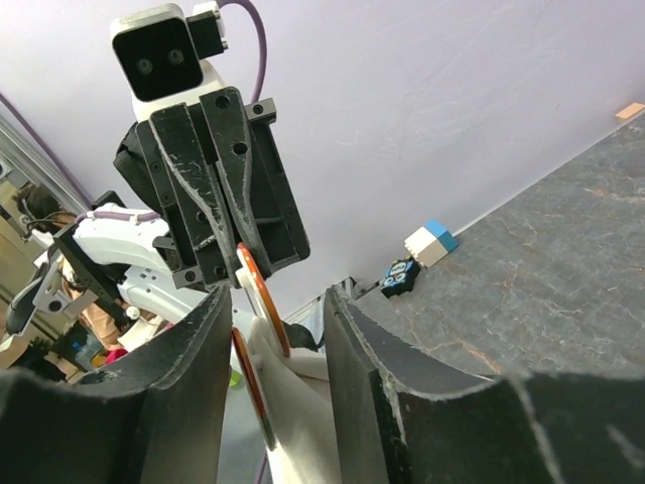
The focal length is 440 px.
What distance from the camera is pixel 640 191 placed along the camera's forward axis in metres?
0.522

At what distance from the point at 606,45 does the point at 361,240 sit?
1.518 ft

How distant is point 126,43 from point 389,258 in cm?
65.5

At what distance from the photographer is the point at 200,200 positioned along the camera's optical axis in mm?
193

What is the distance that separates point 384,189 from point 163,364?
0.708 metres

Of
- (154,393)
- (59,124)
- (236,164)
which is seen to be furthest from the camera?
(59,124)

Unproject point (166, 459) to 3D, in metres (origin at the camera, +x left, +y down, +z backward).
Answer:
(0.023, 0.033, -0.063)

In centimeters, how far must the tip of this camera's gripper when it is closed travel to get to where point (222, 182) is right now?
7.6

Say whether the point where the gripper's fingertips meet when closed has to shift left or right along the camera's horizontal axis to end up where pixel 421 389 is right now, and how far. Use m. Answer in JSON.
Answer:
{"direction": "right", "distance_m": 0.030}

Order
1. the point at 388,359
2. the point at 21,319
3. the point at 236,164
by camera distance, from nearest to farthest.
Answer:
the point at 388,359
the point at 236,164
the point at 21,319

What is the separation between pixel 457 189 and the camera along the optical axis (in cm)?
76.3

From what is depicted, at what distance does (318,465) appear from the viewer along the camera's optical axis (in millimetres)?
131

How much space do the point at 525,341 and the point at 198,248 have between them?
14.83 inches

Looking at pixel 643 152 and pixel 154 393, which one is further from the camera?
pixel 643 152

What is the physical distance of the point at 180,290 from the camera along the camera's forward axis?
0.525 metres

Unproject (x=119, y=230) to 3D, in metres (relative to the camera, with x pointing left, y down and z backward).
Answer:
(0.218, -0.012, -0.450)

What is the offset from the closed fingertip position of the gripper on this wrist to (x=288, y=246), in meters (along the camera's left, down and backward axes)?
(0.003, -0.015, -0.085)

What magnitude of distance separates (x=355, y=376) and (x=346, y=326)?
0.065ft

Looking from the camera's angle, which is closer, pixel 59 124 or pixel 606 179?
pixel 606 179

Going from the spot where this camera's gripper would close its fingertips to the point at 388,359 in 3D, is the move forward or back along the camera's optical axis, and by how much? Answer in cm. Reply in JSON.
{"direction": "back", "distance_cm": 6.4}

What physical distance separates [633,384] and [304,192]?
2.429 ft

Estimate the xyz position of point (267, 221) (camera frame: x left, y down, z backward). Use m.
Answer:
(0.029, -0.011, -0.229)

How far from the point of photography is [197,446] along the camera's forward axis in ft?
0.266

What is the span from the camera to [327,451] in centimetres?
13.3

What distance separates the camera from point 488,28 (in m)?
0.657

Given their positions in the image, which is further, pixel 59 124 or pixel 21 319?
pixel 59 124

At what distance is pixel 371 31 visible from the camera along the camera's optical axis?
658mm
